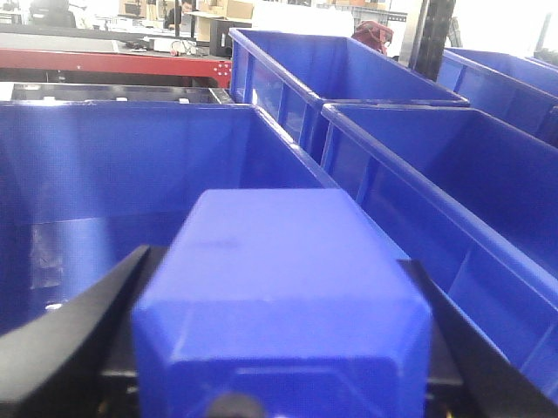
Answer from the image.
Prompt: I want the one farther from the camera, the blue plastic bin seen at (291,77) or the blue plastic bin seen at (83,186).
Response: The blue plastic bin seen at (291,77)

